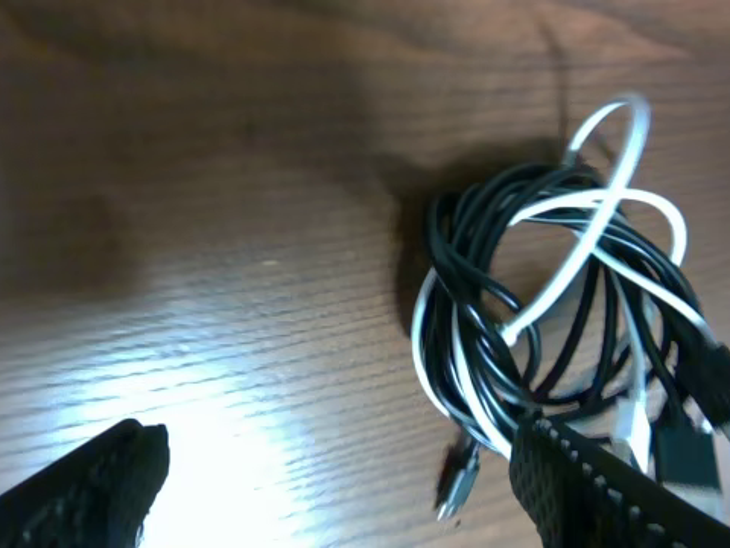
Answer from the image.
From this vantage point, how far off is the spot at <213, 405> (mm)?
139 mm.
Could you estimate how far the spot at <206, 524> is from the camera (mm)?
145 mm.
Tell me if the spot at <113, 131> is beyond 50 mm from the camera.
Yep.
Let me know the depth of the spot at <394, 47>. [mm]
139 mm.
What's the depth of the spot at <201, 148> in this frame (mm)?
124 mm.
